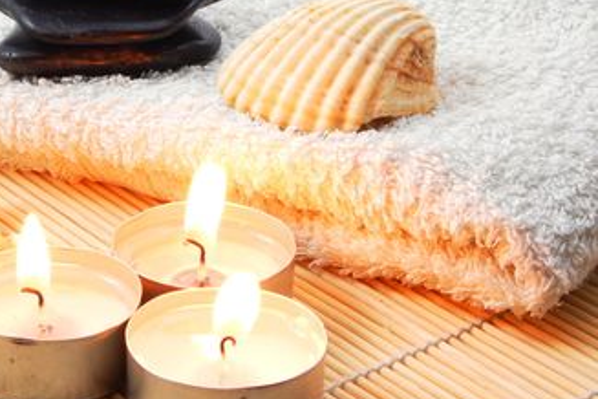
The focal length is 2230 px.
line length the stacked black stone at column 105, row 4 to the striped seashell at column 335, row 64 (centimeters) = 6.2
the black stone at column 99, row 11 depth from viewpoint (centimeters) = 52.0
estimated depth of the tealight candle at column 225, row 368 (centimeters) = 42.5
